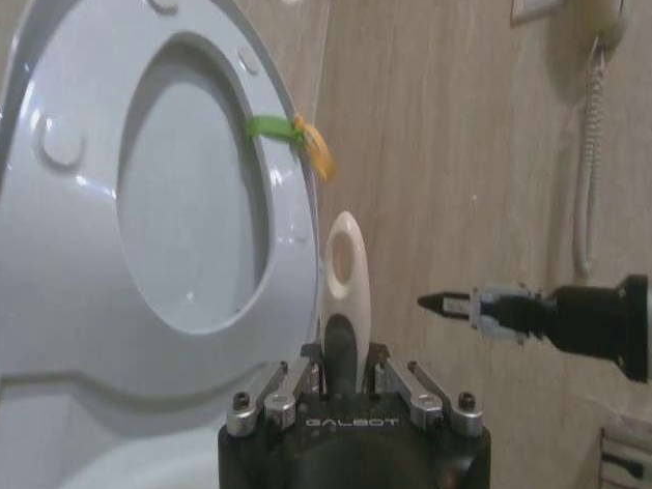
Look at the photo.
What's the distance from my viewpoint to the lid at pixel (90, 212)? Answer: 31.8 cm
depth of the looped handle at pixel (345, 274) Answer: 16.9 cm
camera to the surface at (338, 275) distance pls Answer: 17.2 cm
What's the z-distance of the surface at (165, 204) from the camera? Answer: 44.5 cm
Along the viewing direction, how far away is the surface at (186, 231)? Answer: 46.2 cm
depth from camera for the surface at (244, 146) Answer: 52.5 cm
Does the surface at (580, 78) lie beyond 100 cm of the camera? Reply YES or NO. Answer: NO
